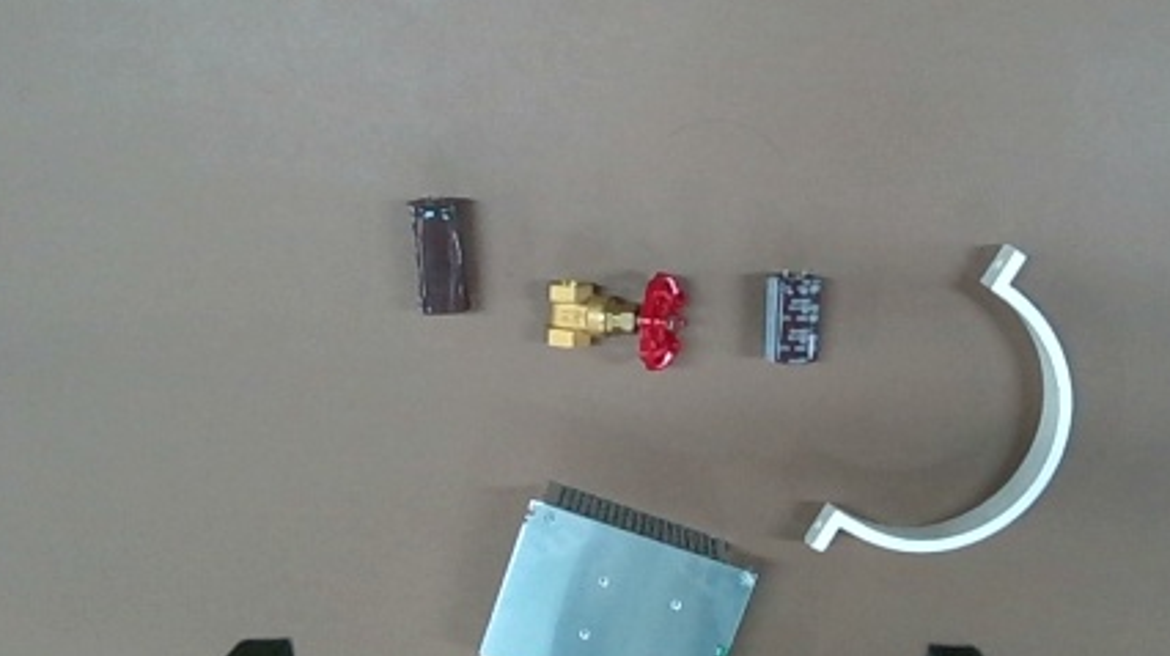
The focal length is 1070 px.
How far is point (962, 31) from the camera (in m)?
0.574
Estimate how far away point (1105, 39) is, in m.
0.575
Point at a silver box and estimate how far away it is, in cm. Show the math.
Pixel: (622, 605)
Edges: (508, 567), (732, 642)
Size in pixels = √((732 - 508)² + (642 - 567)²) = 236 px
True size ≈ 12.9 cm
Distance = focal length · true size / size in pixels = 1070 · 12.9 / 236 = 58.5 cm
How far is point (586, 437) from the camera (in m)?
0.606
